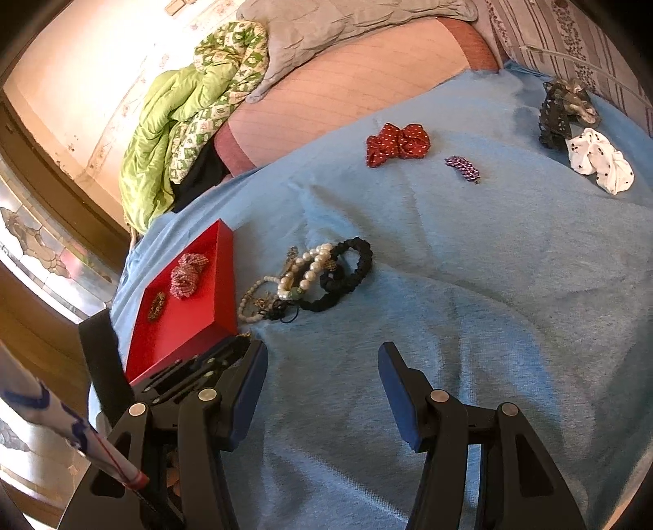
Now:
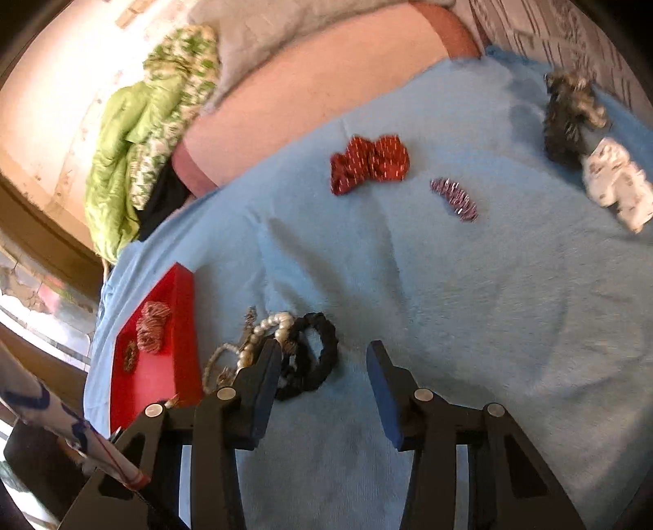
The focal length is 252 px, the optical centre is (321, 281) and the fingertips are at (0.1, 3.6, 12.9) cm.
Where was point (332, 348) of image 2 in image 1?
[367, 257]
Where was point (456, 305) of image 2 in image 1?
[465, 234]
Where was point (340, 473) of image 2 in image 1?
[371, 369]
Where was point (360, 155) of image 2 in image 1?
[391, 136]
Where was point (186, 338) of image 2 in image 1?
[224, 279]
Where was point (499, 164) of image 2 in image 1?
[502, 148]
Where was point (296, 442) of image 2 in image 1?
[329, 346]
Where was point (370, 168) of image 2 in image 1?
[399, 146]
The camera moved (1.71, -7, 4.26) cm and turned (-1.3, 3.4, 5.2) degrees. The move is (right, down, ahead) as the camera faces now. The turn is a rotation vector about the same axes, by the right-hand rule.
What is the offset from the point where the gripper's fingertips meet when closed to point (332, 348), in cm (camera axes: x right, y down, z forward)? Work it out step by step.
In image 1: (367, 257)
Lens distortion: small
Corrected for the turn = (367, 257) rotated by (1.3, -3.4, -5.2) degrees = (349, 248)
Parallax in y = 248 - 348 = -100 px
Pixels from centre = 248 - 281 = -33 px
Depth = (focal length * move down - pixels from centre * move ahead) / parallax = (252 * (-7) - (-33) * 4.26) / (-100) = (-1764 - (-140.58)) / (-100) = -1623.42 / (-100) = 16.2 cm
Right of the camera = (x - centre x) * depth / focal length = (332 - 321) * 16.2 / 252 = 0.7 cm
Down from the camera = (y - centre y) * depth / focal length = (348 - 281) * 16.2 / 252 = 4.3 cm
Offset = (right, down, depth) - fingertips = (0.7, 4.3, 16.2) - (0.1, 3.6, 12.9) = (0.6, 0.7, 3.3) cm
Between the fingers? no
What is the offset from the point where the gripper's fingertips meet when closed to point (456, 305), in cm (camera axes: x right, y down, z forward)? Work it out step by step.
In image 1: (465, 234)
Lens distortion: too large to triangulate
Depth ~ 14.8 cm
Right of the camera ~ 8.8 cm
Down from the camera ~ 1.6 cm
Offset = (right, down, depth) - fingertips = (8.8, 1.6, 14.8) - (0.1, 3.6, 12.9) = (8.7, -2.0, 1.9) cm
Between the fingers? no
